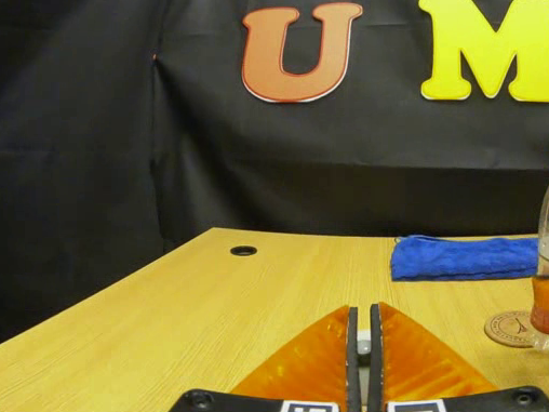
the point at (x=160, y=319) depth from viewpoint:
40cm
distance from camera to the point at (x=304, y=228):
80cm
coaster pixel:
(x=509, y=329)
